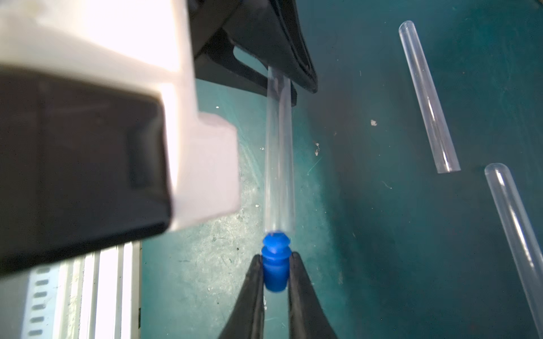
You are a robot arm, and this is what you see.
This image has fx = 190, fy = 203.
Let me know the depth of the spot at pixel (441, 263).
158 millimetres from the camera.

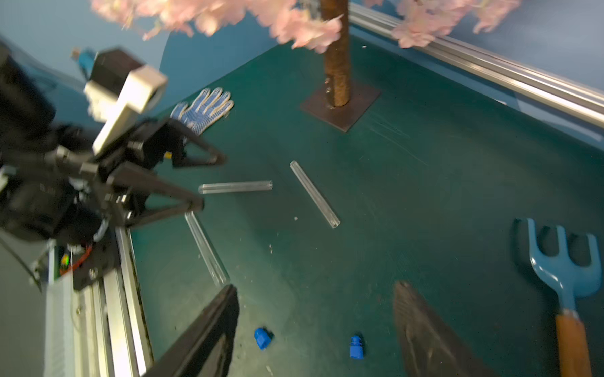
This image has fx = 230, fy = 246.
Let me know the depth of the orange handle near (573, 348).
245 millimetres from the camera.

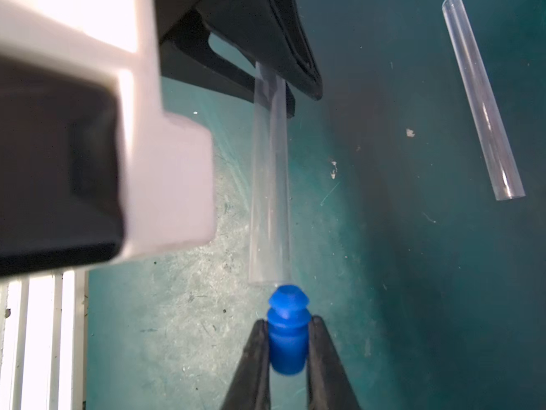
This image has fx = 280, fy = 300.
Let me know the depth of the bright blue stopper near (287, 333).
89 millimetres from the camera.

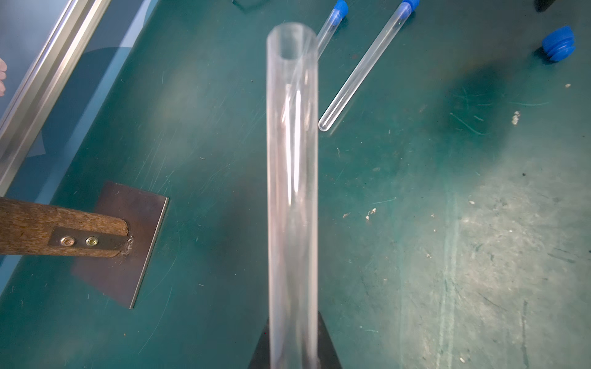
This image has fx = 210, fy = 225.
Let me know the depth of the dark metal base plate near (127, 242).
274 millimetres from the camera.

